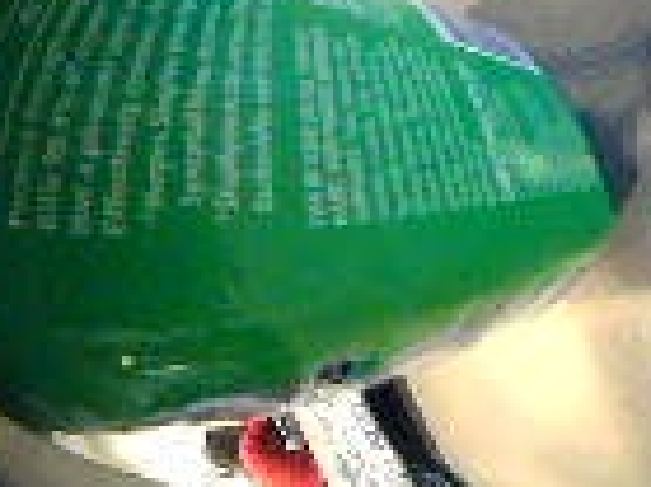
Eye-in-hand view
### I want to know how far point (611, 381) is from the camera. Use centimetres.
It's about 8.8 cm away.

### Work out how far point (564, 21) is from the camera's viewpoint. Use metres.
That's 0.072 m.

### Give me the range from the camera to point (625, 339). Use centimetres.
It's 8.0 cm away.

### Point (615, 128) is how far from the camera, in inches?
Close to 2.6 in.

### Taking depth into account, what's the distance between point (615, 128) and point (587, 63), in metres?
Somewhere around 0.021 m.

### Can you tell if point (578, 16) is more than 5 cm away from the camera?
yes

